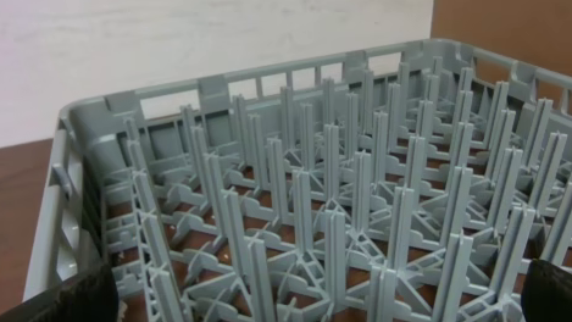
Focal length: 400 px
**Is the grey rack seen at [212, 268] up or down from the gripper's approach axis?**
down

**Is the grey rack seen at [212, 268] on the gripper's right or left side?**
left

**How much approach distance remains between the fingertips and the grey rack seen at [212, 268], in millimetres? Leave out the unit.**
168

